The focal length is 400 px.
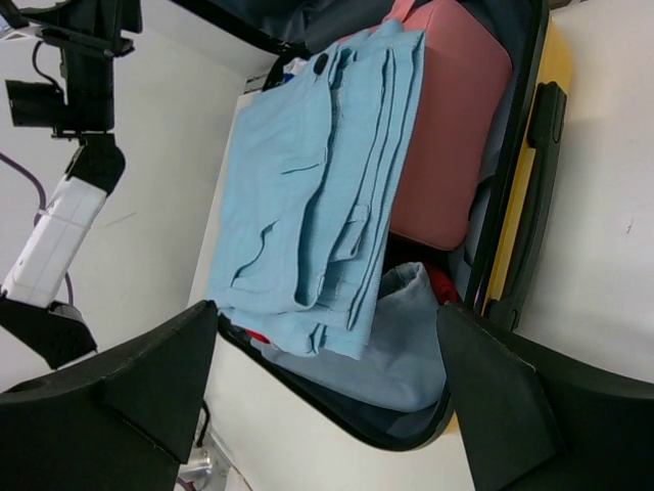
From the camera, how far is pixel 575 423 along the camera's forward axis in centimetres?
6.6

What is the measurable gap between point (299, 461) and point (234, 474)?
18.4cm

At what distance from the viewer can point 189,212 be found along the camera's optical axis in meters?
1.023

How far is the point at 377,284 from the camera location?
0.272m

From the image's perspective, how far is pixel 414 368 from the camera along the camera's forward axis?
327 millimetres

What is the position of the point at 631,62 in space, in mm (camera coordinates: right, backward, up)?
(254, -340, 160)

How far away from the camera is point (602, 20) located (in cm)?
36.4

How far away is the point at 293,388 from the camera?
0.404 meters

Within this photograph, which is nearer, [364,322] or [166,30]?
[364,322]

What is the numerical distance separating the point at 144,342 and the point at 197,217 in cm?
99.2

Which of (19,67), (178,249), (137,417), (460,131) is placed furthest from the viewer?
(178,249)

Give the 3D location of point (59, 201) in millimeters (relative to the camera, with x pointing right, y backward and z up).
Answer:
(-368, -533, 66)

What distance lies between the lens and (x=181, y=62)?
3.131ft

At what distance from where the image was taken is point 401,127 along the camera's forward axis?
0.275 metres

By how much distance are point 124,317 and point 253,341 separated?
2.129 feet

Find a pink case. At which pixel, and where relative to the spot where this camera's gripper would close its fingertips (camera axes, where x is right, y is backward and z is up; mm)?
[450, 123], offset (96, -175, 124)

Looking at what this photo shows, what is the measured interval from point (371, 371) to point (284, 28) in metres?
0.483

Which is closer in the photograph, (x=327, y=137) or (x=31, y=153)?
(x=327, y=137)
